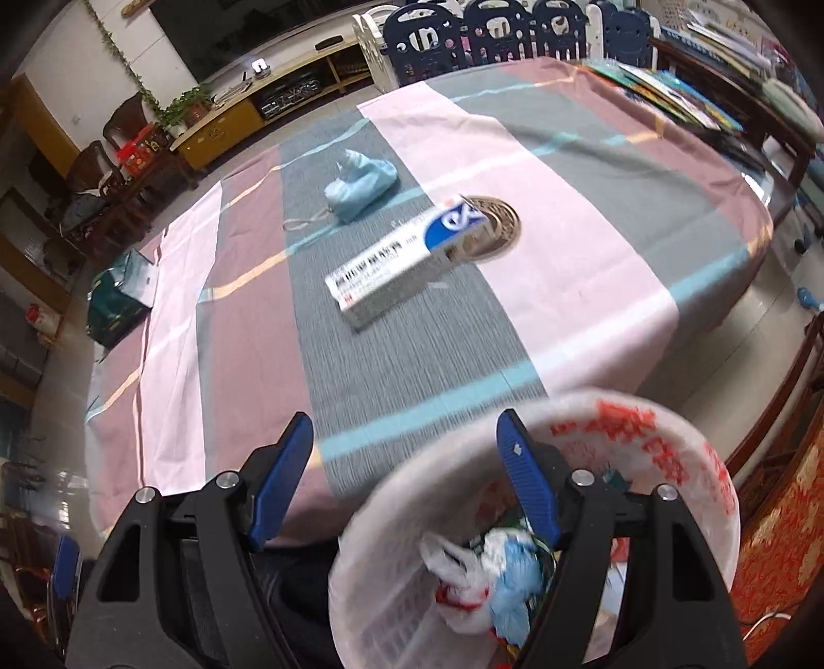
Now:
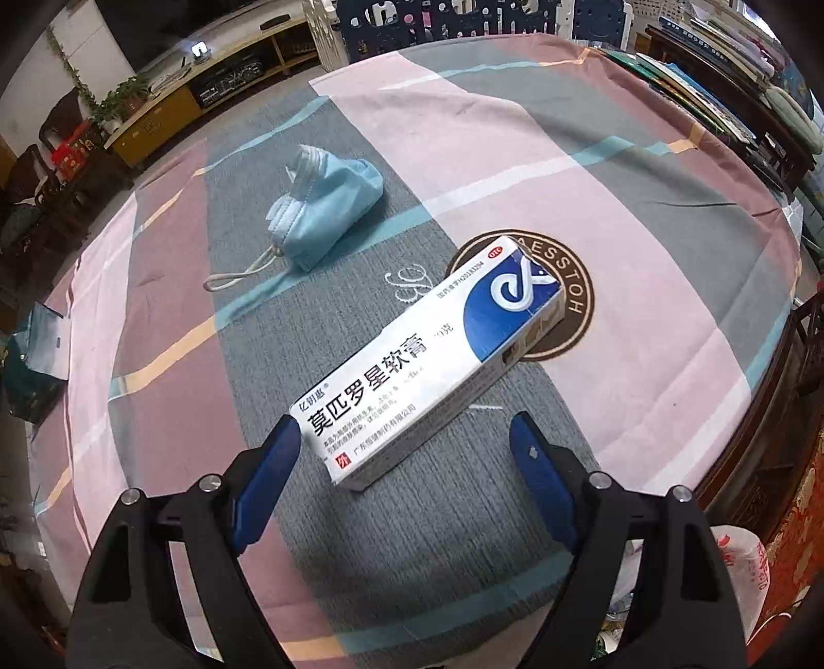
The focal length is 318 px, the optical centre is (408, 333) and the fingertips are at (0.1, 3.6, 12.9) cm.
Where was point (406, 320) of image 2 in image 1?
[392, 234]
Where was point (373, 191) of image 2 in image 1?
[388, 177]
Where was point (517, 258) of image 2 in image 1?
[462, 205]
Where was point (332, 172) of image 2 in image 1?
[364, 165]
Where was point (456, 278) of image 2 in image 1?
[424, 215]
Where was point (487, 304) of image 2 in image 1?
[439, 227]
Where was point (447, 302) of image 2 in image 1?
[417, 226]
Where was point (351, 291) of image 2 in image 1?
[370, 230]
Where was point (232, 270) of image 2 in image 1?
[301, 218]
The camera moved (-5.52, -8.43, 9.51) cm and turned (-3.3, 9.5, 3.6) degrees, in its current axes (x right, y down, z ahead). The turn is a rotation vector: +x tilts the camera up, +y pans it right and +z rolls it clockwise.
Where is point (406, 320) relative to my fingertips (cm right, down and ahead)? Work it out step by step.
Same point in image 1: (392, 234)
Lens distortion: too large to triangulate
Estimated depth ~ 13.7 cm
Right of the camera = (x - centre x) * depth / focal length = (406 - 408) * 13.7 / 318 = -0.1 cm
Down from the camera = (y - centre y) * depth / focal length = (320 - 333) * 13.7 / 318 = -0.6 cm
Offset = (right, down, depth) - fingertips = (-0.1, -0.6, 13.7) - (0.1, 3.6, 12.9) = (-0.2, -4.2, 0.8) cm
Between the fingers? no
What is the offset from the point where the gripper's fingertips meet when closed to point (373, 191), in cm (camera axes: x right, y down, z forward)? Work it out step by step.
Same point in image 1: (388, 177)
Lens distortion: small
Corrected for the turn = (388, 177) rotated by (3.3, -9.5, -3.6) degrees = (321, 152)
Disparity in x = 321 - 373 = -52 px
Pixels from centre = 321 - 408 = -87 px
Depth = (focal length * move right - pixels from centre * move ahead) / disparity = (318 * (-5.52) - (-87) * 9.51) / (-52) = (-1755.36 - (-827.37)) / (-52) = -927.99 / (-52) = 17.8 cm
Right of the camera ~ -2.1 cm
Down from the camera ~ -8.7 cm
Offset = (right, down, depth) - fingertips = (-2.1, -8.7, 17.8) - (0.1, 3.6, 12.9) = (-2.2, -12.3, 4.9) cm
Between the fingers? no
